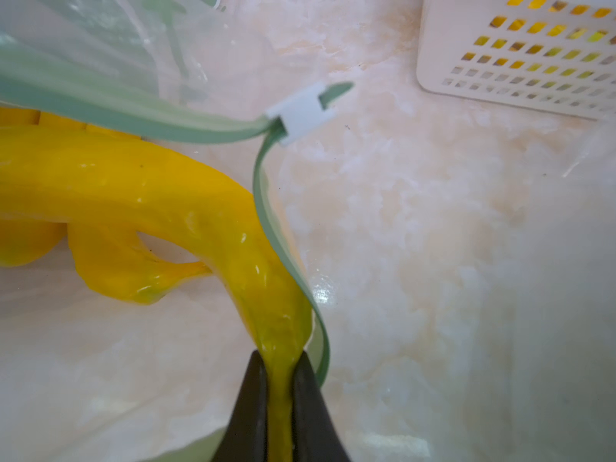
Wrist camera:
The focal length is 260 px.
Query: From this vantage point, how far off is the spot at (x=584, y=287)?
Options: 30.6 cm | 19.3 cm
Result: 19.3 cm
Query: From this vantage point, how far off is the spot at (x=382, y=290)?
Options: 18.5 cm | 11.0 cm | 3.9 cm | 6.5 cm
Result: 18.5 cm
Query: From this vantage point, how far off is the spot at (x=2, y=332)?
Options: 52.9 cm | 96.0 cm | 29.1 cm | 16.1 cm
Result: 16.1 cm
Query: From this vantage point, how far off is the spot at (x=485, y=223)?
Options: 36.3 cm | 11.4 cm | 6.4 cm | 20.3 cm
Result: 20.3 cm
Query: From this vantage point, how far off is the spot at (x=329, y=379)?
Options: 11.9 cm | 16.7 cm
Result: 16.7 cm
Query: From this vantage point, how far off is the spot at (x=18, y=306)?
Options: 16.6 cm | 27.5 cm
Result: 16.6 cm
